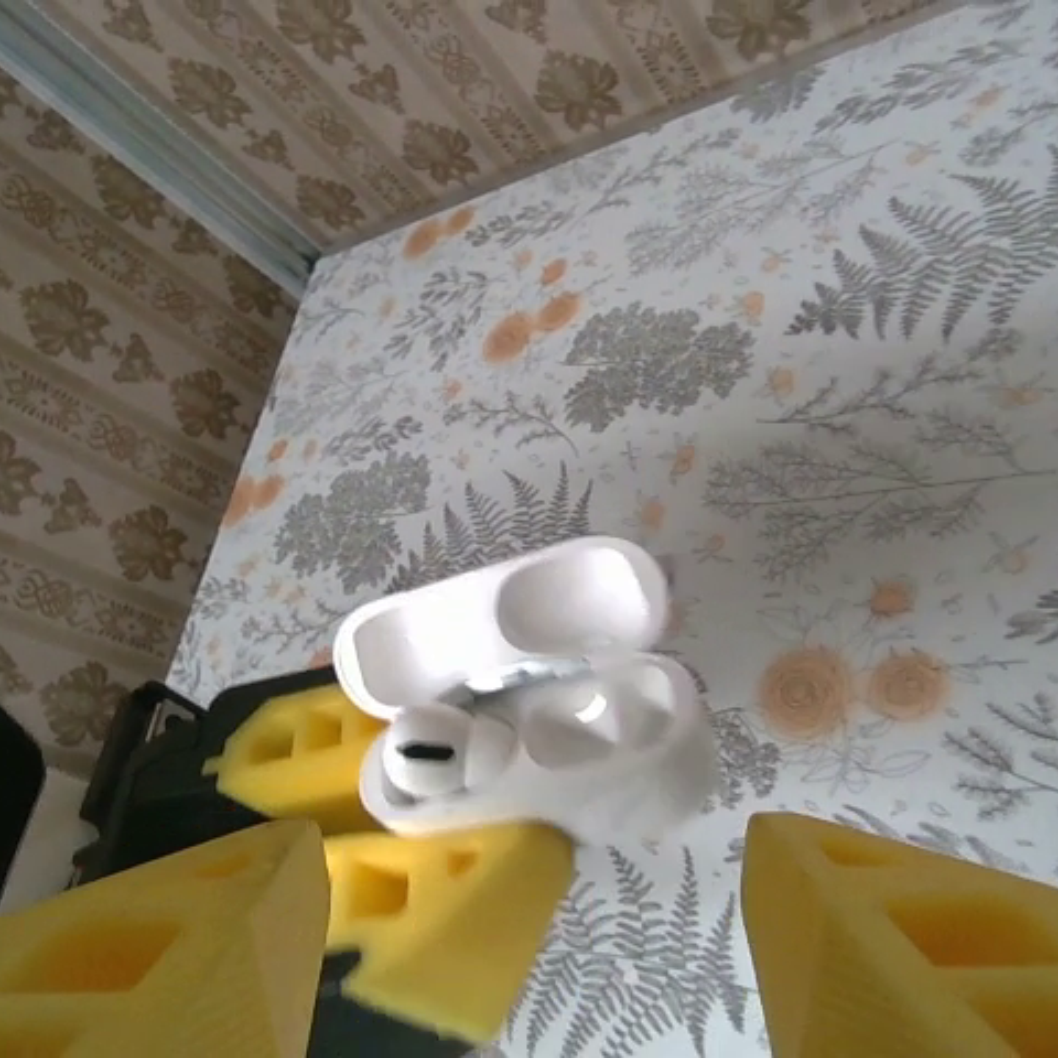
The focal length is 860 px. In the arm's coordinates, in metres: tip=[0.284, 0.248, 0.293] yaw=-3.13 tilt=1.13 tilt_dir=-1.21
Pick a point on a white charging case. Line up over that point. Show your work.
White charging case: at (598, 754)
Spot straight below the gripper: (1027, 994)
Gap right in the picture ≈ -0.014 m
Gap up in the picture ≈ 0.023 m
Picture right, in the arm's axes = (cos(yaw), sin(yaw)) = (cos(-3.13), sin(-3.13)) = (-1.000, -0.012)
Picture up, in the arm's axes = (-sin(yaw), cos(yaw)) = (0.012, -1.000)
Move = gap right × picture right + gap up × picture up = -0.014 × (-1.000, -0.012) + 0.023 × (0.012, -1.000) = (0.014, -0.023) m
Target = tip + move = (0.284, 0.248) + (0.014, -0.023) = (0.298, 0.225) m
Length of the move = √(0.014² + (-0.023)²) = 0.027 m
Lined up already (within 0.02 m)? 0.027 ≥ 0.02, so no
